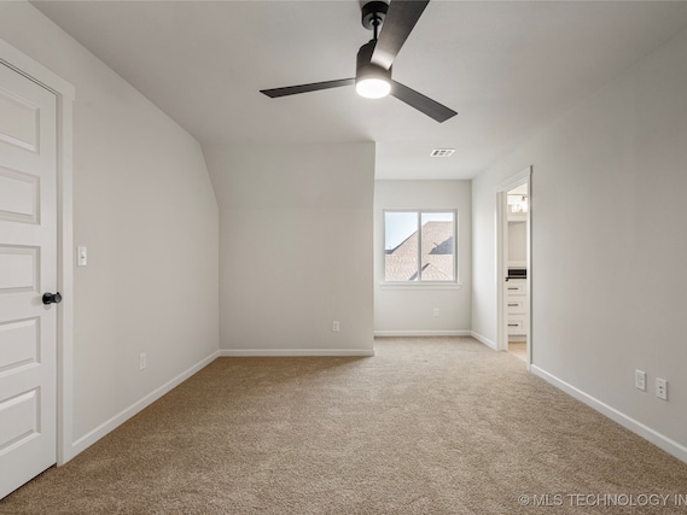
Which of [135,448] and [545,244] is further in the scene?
[545,244]

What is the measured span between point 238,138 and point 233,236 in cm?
122

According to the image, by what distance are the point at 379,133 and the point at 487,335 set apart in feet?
10.0

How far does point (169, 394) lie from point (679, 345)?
3.56 metres

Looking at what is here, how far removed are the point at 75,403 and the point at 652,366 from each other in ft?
11.1

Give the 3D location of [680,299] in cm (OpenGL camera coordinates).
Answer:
(187, -23, -215)

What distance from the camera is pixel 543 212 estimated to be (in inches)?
143

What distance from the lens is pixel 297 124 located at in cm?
360

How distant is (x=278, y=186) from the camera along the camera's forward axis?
448 cm

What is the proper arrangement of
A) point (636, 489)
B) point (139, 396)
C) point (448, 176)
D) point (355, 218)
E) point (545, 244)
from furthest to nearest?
point (448, 176) → point (355, 218) → point (545, 244) → point (139, 396) → point (636, 489)

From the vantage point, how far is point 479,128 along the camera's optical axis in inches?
143

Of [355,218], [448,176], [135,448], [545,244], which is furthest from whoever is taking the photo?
[448,176]

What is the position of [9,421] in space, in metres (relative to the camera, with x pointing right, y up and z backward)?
(-1.55, -0.76, -1.86)

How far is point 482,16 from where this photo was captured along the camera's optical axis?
199cm

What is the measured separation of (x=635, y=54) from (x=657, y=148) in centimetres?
59

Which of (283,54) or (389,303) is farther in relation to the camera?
(389,303)

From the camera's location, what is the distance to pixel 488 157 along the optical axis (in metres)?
4.61

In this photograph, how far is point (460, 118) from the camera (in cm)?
341

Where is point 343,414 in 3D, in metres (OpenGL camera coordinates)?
(0.00, -1.13, -2.83)

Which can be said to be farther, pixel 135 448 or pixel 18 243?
pixel 135 448

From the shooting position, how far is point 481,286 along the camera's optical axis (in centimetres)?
546

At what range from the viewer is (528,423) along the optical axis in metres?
2.64

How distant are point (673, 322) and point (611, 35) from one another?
165cm
